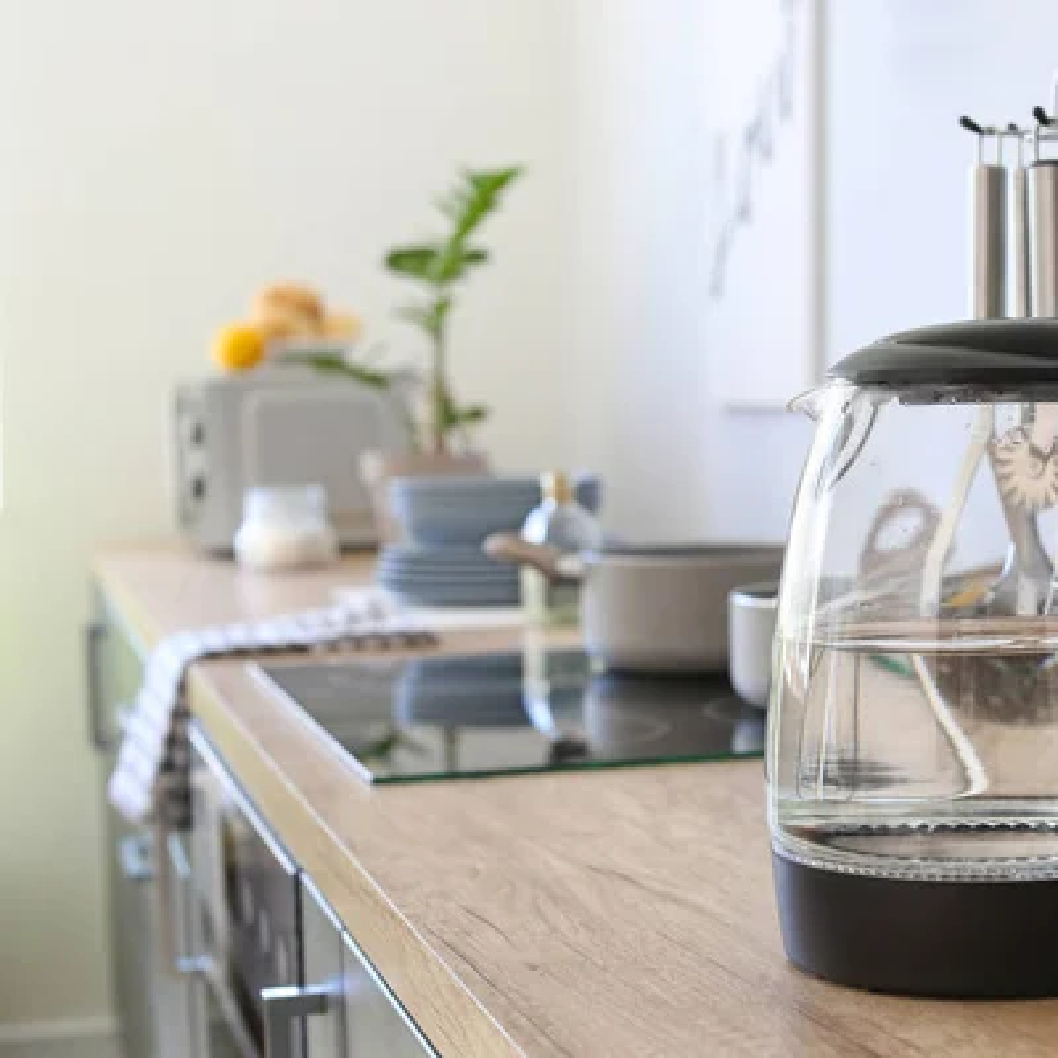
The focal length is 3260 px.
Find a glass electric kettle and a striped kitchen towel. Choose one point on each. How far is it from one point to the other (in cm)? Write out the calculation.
Glass electric kettle: pixel (1027, 654), depth: about 128.1 cm
Striped kitchen towel: pixel (167, 707), depth: about 235.5 cm
Difference across the image: about 54.9 cm
Depth difference = 235.5 - 128.1 = 107.4 cm
Distance = sqrt(difference across the image^2 + depth difference^2) = sqrt(54.9^2 + 107.4^2) = 120.6 cm
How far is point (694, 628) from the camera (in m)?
2.18
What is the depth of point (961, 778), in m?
1.28
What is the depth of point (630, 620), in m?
2.19
